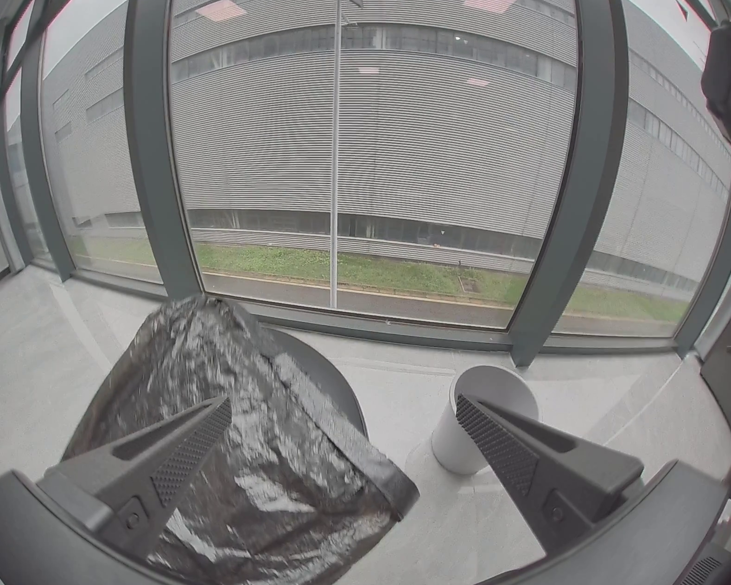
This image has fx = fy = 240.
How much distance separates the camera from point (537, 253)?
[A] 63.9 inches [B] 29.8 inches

[B]

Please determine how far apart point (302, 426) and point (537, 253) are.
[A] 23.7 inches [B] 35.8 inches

[B]

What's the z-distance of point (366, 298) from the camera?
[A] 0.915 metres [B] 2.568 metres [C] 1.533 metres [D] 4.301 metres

[A]

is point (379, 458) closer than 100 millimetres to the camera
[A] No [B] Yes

[A]

